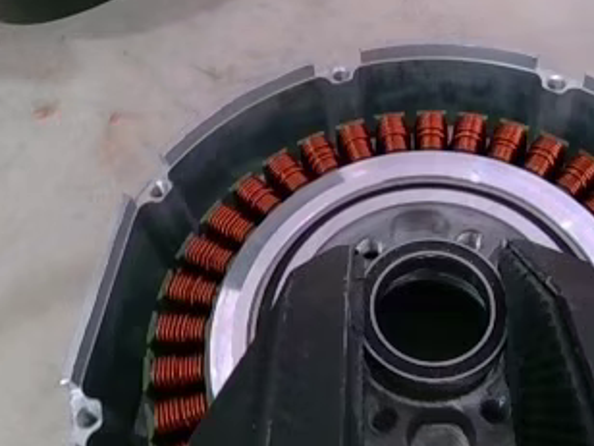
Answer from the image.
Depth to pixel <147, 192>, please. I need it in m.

0.111

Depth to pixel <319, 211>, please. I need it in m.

0.110

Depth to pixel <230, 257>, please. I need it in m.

0.111

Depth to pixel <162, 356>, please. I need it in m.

0.105

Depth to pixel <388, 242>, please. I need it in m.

0.107

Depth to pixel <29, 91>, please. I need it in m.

0.160

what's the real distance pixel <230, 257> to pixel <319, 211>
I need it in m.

0.014

